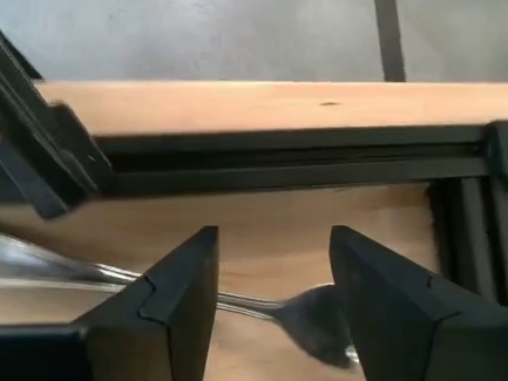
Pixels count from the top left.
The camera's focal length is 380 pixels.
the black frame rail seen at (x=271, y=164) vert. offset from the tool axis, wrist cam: 0.5 inches up
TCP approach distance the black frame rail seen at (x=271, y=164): 1.0 inches
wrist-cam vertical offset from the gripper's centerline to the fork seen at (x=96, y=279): 0.7 inches down
